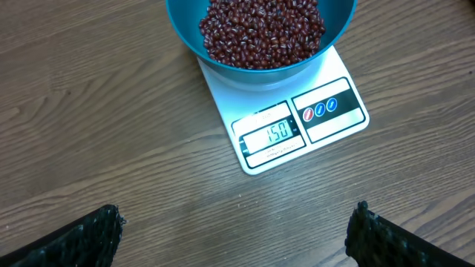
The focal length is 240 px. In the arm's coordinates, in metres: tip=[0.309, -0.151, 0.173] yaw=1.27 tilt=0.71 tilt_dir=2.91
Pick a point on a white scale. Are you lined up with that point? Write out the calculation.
White scale: pixel (338, 122)
Going straight down, the gripper lands at: (245, 203)
Error right in the picture ≈ 0.102 m
Error up in the picture ≈ 0.089 m
Picture right, in the arm's axes = (cos(yaw), sin(yaw)) = (cos(1.27), sin(1.27)) = (0.296, 0.955)
Picture up, in the arm's axes = (-sin(yaw), cos(yaw)) = (-0.955, 0.296)
Move = error right × picture right + error up × picture up = 0.102 × (0.296, 0.955) + 0.089 × (-0.955, 0.296) = (-0.055, 0.124) m
Goal = tip + move = (0.309, -0.151) + (-0.055, 0.124) = (0.254, -0.027) m
Distance to move = √((-0.055)² + 0.124²) = 0.136 m
Lined up (within 0.02 m)? 0.136 ≥ 0.02, so no
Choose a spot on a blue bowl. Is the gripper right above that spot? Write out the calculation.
Blue bowl: pixel (182, 37)
Going straight down, the gripper lands at: (245, 203)
Error right in the picture ≈ -0.051 m
Error up in the picture ≈ 0.136 m
Picture right, in the arm's axes = (cos(yaw), sin(yaw)) = (cos(1.27), sin(1.27)) = (0.296, 0.955)
Picture up, in the arm's axes = (-sin(yaw), cos(yaw)) = (-0.955, 0.296)
Move = error right × picture right + error up × picture up = -0.051 × (0.296, 0.955) + 0.136 × (-0.955, 0.296) = (-0.145, -0.008) m
Goal = tip + move = (0.309, -0.151) + (-0.145, -0.008) = (0.164, -0.159) m
Distance to move = √((-0.145)² + (-0.008)²) = 0.145 m
Lined up (within 0.02 m)? 0.145 ≥ 0.02, so no
